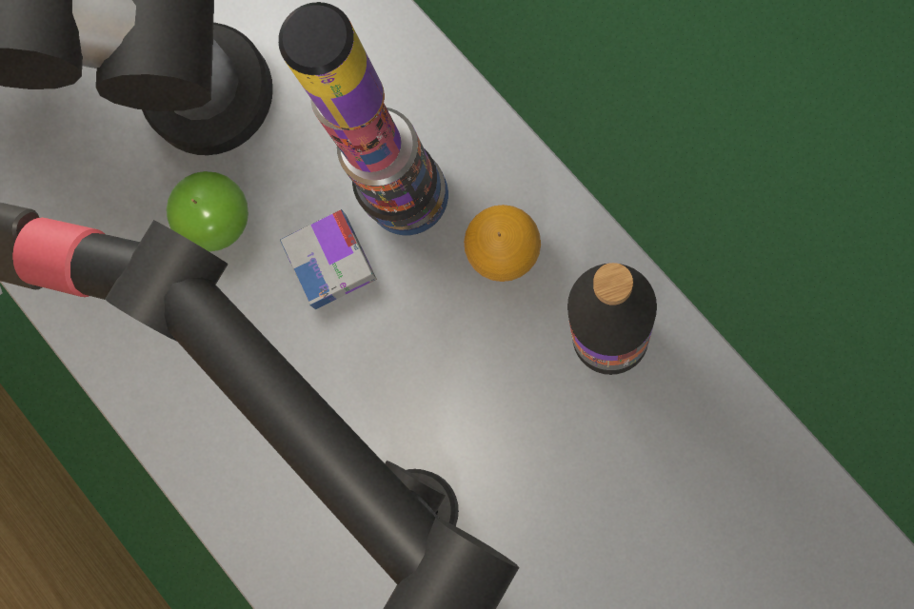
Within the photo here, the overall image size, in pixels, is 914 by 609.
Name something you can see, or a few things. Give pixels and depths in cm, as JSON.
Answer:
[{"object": "box", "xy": [327, 259], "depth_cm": 127.3}, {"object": "can", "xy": [331, 65], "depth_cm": 85.9}]

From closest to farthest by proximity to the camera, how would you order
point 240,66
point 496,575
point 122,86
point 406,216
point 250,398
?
point 496,575 < point 250,398 < point 122,86 < point 406,216 < point 240,66

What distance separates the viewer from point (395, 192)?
3.790ft

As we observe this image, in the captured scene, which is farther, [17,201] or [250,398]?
[17,201]

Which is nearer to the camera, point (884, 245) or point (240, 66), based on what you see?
point (240, 66)

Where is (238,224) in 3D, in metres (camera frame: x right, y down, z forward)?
(-0.221, -0.081, 1.267)

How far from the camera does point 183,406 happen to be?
1292 millimetres

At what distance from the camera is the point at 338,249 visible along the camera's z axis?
4.176 ft

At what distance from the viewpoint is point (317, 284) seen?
127.0 centimetres

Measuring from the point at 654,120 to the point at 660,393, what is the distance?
1.042 m

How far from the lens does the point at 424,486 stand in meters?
1.090

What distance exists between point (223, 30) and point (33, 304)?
0.352 m

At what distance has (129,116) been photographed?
1352 mm

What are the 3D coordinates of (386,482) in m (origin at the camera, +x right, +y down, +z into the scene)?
(-0.046, 0.115, 0.808)

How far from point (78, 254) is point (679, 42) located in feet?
4.970

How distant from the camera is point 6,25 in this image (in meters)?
1.060

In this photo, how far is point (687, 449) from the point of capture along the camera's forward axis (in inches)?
48.32

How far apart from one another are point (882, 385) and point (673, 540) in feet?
3.248
